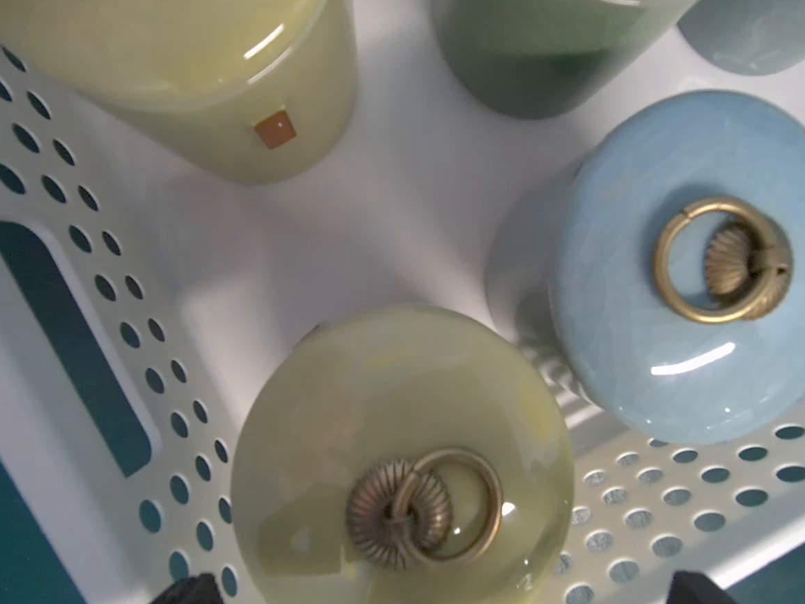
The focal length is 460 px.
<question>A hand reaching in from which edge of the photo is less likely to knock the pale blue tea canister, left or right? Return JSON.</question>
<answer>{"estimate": "left"}</answer>
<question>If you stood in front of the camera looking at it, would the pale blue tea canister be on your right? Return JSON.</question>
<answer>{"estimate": "no"}</answer>
